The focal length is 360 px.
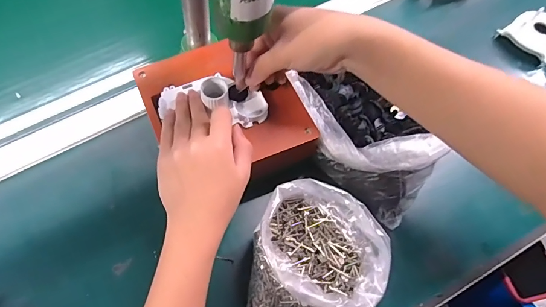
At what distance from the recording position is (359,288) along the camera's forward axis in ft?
0.979

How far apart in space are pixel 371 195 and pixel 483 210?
12.9cm

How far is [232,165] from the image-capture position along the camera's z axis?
30.4 cm

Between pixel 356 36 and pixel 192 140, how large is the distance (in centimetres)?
15.6

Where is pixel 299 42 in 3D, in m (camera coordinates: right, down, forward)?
(0.020, -0.091, 0.309)

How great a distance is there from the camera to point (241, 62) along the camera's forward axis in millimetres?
333

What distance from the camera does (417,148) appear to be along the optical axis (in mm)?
382

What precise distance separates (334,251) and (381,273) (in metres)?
0.041

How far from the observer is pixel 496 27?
0.543 meters

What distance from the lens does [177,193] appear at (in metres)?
0.296

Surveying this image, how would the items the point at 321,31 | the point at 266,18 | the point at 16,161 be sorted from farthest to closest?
the point at 16,161 → the point at 321,31 → the point at 266,18

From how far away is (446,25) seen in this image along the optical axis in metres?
0.567

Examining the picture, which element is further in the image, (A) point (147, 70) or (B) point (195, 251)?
(A) point (147, 70)

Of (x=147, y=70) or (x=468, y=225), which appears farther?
(x=468, y=225)

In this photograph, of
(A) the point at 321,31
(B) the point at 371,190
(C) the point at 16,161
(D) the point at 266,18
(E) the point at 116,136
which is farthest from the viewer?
(C) the point at 16,161

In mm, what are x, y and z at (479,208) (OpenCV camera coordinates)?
(221, 61, 422)

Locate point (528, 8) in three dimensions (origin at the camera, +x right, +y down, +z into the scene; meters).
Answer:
(0.338, -0.194, 0.554)

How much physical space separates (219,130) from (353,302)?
176 millimetres

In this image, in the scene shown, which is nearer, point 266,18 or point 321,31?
point 266,18

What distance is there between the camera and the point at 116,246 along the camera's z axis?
1.173 feet

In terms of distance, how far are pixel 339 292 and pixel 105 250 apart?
0.240 metres

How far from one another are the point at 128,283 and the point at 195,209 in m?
0.131

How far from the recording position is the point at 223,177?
300mm
